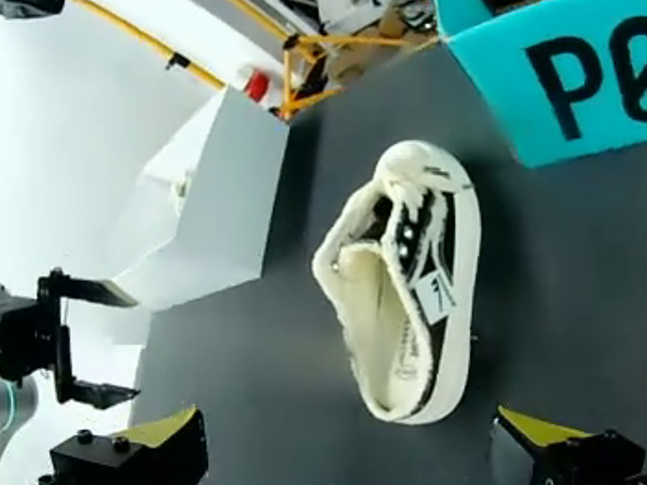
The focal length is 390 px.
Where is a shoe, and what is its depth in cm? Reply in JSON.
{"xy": [406, 286], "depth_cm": 26.4}
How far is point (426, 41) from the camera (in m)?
1.547
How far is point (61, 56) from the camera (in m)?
1.230
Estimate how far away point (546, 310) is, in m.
0.268
